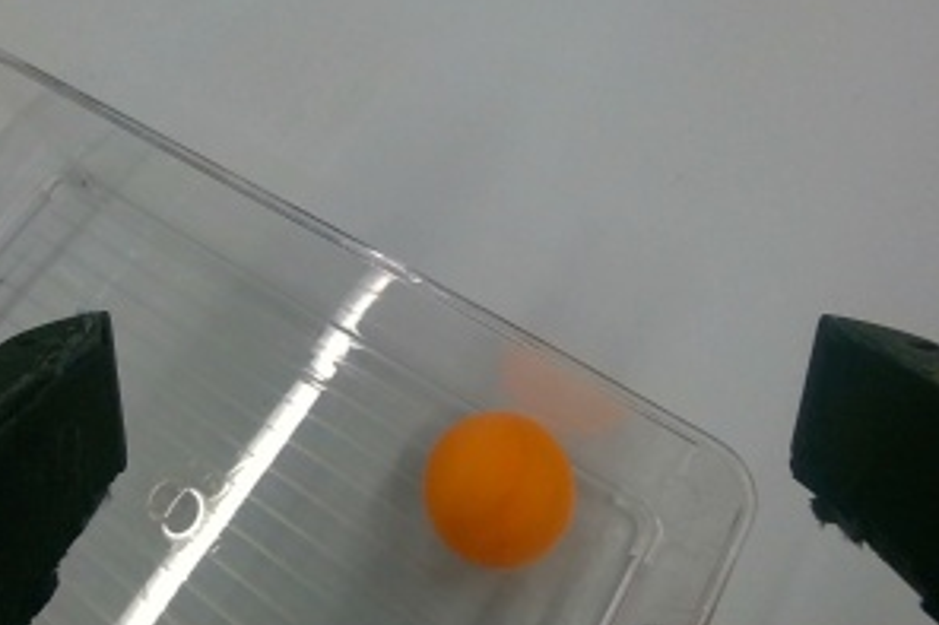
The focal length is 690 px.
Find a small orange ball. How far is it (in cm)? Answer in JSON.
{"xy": [496, 474], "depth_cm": 17.1}
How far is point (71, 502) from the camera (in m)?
0.075
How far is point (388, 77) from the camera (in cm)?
27.8
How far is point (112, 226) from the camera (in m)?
0.265
